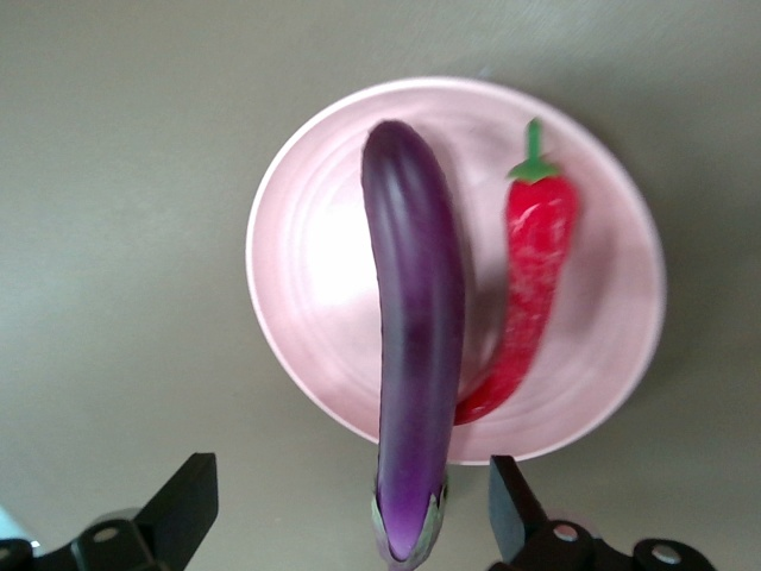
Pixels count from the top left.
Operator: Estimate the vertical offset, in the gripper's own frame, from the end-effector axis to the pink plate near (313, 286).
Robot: up: 0.057 metres
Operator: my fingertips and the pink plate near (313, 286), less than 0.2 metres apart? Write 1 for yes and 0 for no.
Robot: 1
